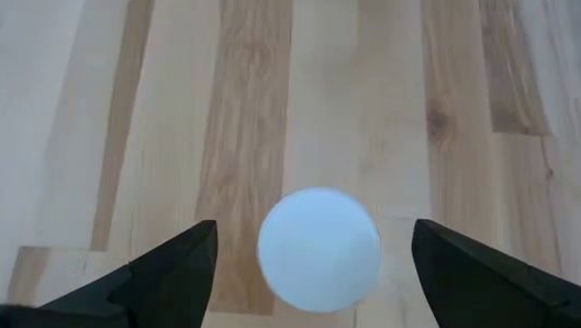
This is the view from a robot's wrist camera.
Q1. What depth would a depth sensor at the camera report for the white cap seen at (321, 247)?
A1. 13.0 centimetres

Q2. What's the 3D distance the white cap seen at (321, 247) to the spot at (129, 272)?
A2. 7.5 centimetres

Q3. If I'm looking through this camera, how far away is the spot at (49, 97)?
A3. 20.9 centimetres

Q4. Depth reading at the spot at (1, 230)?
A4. 18.4 centimetres

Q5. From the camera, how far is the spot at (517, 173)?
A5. 22.2 centimetres

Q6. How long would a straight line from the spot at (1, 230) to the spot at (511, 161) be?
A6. 29.6 centimetres

